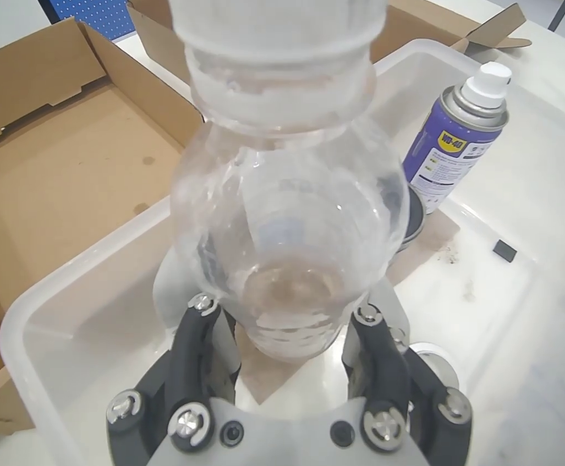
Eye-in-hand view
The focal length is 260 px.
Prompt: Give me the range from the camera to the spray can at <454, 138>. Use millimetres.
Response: about 159 millimetres

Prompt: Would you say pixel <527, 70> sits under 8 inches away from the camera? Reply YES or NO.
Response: NO

